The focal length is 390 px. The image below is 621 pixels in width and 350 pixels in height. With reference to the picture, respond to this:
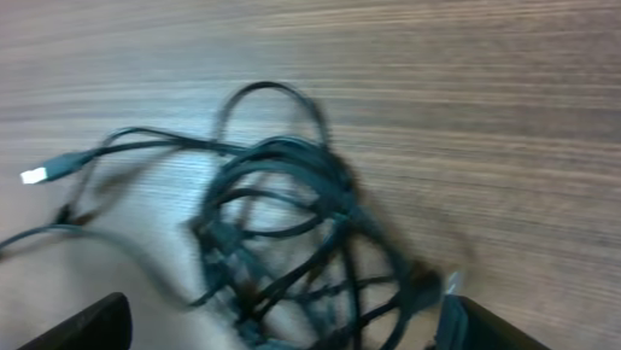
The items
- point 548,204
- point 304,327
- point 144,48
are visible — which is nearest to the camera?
point 548,204

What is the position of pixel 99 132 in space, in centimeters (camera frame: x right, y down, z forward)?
(-14.3, -2.9, 25.6)

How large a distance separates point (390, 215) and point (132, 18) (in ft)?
0.76

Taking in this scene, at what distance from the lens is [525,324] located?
0.494 feet

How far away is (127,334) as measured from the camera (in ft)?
0.30

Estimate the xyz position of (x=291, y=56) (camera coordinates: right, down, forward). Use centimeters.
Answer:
(-1.1, -6.6, 21.7)

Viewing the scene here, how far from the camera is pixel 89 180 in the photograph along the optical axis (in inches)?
9.78

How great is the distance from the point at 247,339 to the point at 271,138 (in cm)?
10.0

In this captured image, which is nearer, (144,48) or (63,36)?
(144,48)

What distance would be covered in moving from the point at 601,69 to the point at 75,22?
34.1 cm

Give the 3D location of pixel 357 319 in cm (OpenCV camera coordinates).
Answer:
(2.0, 6.2, 17.1)

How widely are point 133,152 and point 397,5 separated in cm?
17.7

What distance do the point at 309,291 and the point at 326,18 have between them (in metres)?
0.14

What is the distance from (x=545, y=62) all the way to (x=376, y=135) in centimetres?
7.7

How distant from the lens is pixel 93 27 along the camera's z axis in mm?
286

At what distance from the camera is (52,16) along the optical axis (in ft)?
1.02

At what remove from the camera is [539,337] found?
0.15 m

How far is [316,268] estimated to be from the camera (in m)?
0.18

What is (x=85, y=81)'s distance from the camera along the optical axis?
0.27 m

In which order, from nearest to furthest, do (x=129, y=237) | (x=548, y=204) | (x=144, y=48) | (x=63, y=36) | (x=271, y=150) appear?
1. (x=548, y=204)
2. (x=271, y=150)
3. (x=129, y=237)
4. (x=144, y=48)
5. (x=63, y=36)

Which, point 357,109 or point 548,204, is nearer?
point 548,204

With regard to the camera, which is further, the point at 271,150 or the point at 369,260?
the point at 271,150

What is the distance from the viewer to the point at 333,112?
0.20 metres
